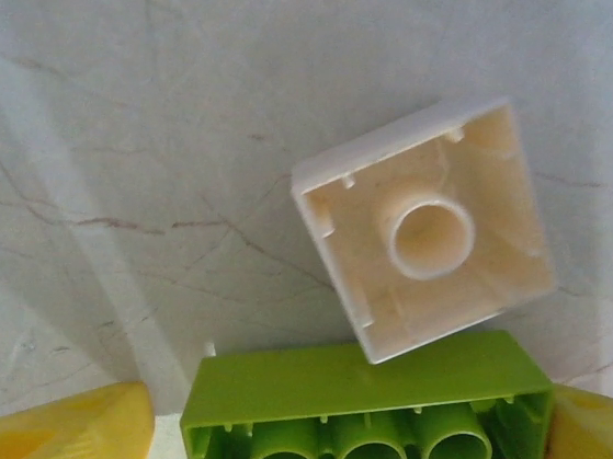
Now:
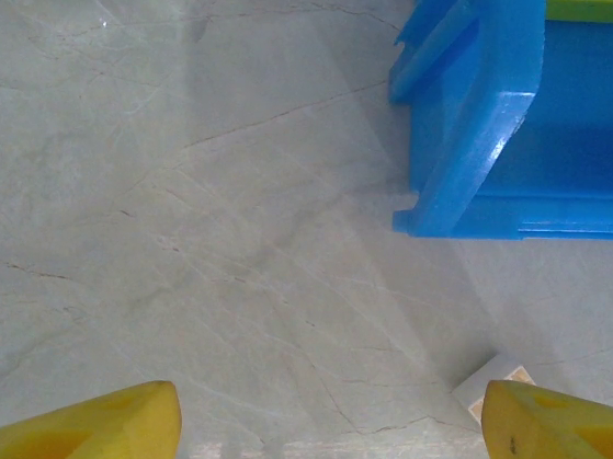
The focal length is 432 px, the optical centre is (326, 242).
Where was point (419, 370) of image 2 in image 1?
[221, 89]
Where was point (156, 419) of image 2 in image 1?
on the gripper
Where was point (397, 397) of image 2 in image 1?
[148, 146]
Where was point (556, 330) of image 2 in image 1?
out of view
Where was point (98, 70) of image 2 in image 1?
out of view
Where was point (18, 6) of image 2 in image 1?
out of view
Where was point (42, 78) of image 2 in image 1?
out of view
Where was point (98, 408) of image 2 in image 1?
on the gripper
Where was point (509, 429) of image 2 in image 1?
on the gripper
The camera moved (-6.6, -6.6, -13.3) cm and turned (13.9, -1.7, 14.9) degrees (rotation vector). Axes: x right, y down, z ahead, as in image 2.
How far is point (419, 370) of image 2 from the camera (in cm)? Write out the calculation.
In image 1: (221, 89)
Lens distortion: small
Corrected for the turn = (221, 89) rotated by (-13.9, 1.7, -14.9) degrees = (218, 227)
Disparity in x = 218 − 419 = -201 px
Pixels from centre = 218 − 326 = -108 px
Depth = (focal length × move right − pixels from centre × move ahead) / disparity = (432 × (-6.6) − (-108) × (-13.3)) / (-201) = (-2851.2 − 1436.4) / (-201) = -4287.6 / (-201) = 21.3 cm
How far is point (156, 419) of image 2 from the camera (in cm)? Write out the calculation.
In image 1: it moves with the camera, so can't triangulate
Depth ≈ 8.2 cm
